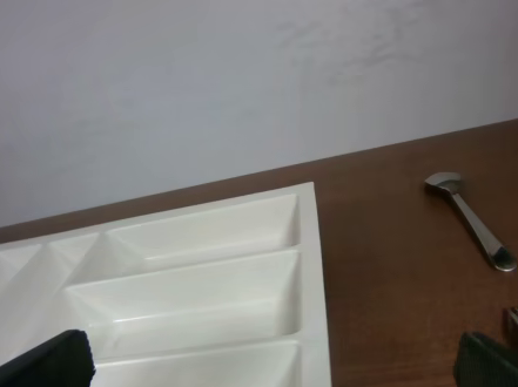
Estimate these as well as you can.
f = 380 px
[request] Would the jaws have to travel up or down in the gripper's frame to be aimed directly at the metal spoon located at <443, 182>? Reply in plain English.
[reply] To aim directly at the metal spoon located at <443, 182>, the end effector must shift, in its own frame, down.
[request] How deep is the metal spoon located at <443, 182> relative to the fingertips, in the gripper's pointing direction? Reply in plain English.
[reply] The along-axis distance from the fingertips to the metal spoon located at <443, 182> works out to 34.7 centimeters.
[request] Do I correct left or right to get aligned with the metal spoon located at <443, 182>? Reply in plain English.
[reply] Relative to the gripper, the metal spoon located at <443, 182> is on the right.
